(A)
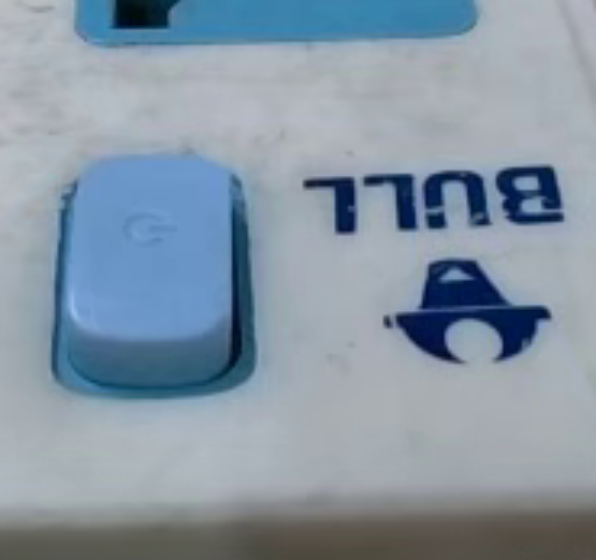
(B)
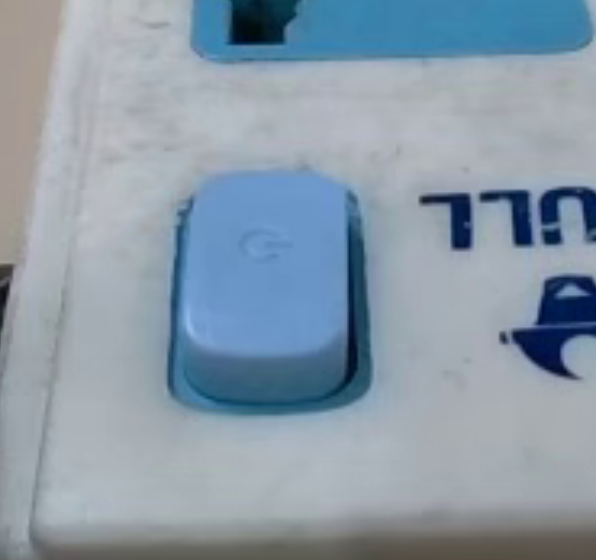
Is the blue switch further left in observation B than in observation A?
no
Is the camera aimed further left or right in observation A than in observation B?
right
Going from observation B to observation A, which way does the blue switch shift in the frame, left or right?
left
